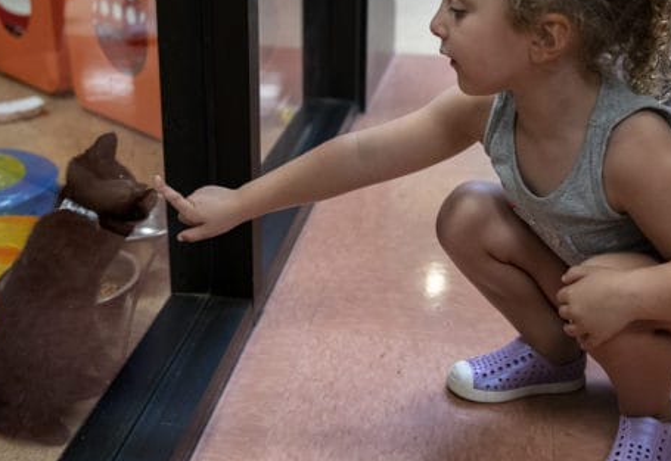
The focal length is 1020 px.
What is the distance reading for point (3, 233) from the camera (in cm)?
136

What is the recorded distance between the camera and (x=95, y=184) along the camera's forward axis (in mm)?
1222

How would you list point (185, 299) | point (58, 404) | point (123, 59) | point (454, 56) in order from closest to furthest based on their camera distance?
point (454, 56), point (58, 404), point (185, 299), point (123, 59)

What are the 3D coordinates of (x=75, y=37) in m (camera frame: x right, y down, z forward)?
(-0.43, -0.32, 1.71)

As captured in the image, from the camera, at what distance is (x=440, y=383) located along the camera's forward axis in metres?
1.20

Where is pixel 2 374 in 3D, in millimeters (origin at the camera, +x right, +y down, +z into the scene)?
(-339, 147, 1064)

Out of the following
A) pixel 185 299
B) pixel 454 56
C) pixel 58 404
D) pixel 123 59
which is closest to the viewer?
pixel 454 56

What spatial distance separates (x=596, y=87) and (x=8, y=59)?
119 cm

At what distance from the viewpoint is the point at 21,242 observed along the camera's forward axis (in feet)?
4.31

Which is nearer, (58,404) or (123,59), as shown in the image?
(58,404)

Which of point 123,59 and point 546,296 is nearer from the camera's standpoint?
point 546,296

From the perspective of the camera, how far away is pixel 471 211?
42.5 inches

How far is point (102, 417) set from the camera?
1051mm

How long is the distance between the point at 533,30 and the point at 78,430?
0.59 m

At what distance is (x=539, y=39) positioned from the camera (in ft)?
2.87

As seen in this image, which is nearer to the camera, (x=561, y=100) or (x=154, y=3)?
(x=561, y=100)

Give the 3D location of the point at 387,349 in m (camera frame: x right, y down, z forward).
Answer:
(0.06, 0.15, 1.26)

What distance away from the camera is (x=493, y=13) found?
0.87m

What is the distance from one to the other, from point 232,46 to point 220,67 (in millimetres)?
30

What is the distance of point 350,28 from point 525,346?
1057 mm

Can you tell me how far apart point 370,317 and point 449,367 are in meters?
0.15

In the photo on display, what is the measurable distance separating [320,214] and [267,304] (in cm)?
31

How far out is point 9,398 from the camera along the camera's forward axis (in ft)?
3.41
